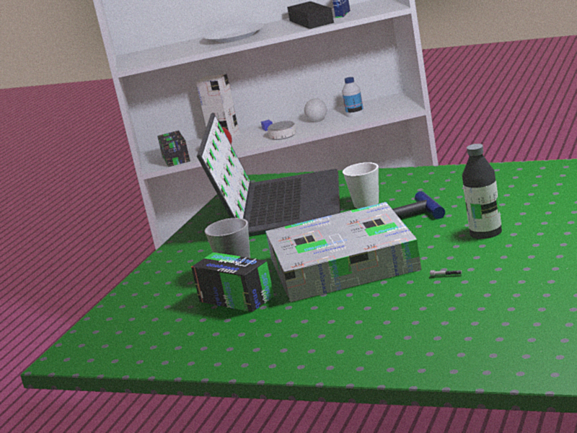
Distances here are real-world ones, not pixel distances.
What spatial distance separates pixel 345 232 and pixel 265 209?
37.5cm

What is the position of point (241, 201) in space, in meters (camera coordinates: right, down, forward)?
(-0.105, -0.033, 2.386)

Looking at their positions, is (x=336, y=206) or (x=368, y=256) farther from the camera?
(x=336, y=206)

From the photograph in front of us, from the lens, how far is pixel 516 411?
2.82m

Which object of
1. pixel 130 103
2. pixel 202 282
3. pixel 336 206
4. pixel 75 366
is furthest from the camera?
pixel 130 103

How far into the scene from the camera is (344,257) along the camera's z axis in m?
1.93

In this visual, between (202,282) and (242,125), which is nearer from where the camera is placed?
(202,282)

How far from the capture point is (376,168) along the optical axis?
2286 mm

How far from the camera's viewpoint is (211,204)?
2.52 m

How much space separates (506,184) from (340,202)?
0.36 m

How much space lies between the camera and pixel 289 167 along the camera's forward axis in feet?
11.53

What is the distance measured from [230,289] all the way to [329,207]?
1.465 feet

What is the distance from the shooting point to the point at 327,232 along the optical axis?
6.742ft

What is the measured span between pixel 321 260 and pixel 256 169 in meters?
1.59

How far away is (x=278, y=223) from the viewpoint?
7.510 feet

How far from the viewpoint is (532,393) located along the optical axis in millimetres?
1520

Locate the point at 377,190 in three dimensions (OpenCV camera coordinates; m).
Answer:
(0.192, -0.055, 2.307)

